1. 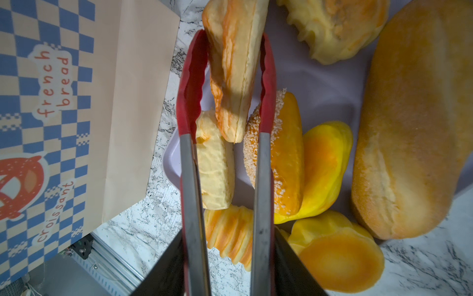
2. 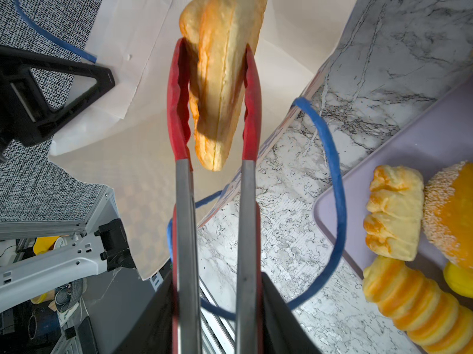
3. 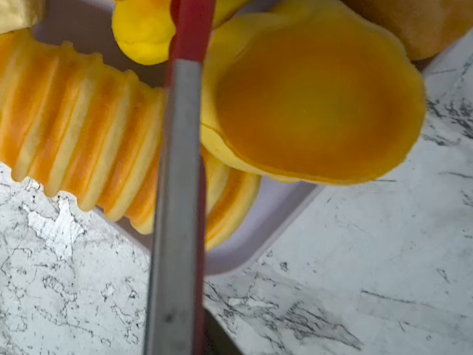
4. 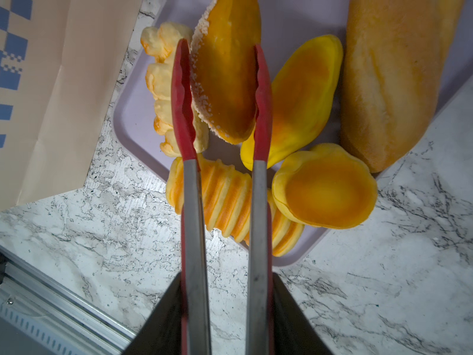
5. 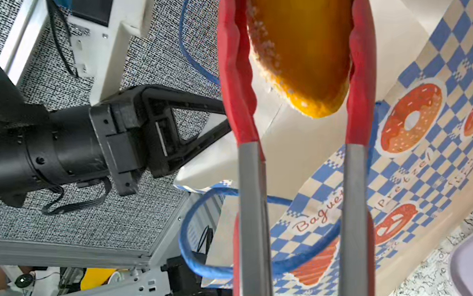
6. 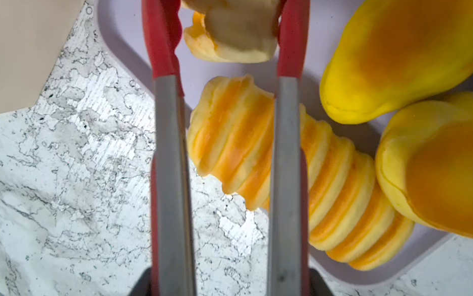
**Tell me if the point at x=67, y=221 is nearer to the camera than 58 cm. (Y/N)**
Y.

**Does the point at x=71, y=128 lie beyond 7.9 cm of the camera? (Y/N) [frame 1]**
Y.

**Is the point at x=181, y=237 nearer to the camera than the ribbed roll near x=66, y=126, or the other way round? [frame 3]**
point at x=181, y=237

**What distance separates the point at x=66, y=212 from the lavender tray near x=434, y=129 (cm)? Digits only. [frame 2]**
91.6

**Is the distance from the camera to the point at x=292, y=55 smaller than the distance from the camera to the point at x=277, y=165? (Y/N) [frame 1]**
N.

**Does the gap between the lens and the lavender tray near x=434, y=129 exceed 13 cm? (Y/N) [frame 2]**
Y.

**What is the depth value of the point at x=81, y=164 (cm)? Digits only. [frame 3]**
18.5

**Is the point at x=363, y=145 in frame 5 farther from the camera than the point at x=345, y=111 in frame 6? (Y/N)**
N.

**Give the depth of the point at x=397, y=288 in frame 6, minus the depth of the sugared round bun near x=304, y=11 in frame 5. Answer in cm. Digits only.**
14.9

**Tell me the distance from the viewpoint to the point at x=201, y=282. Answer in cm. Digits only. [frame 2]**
43.3

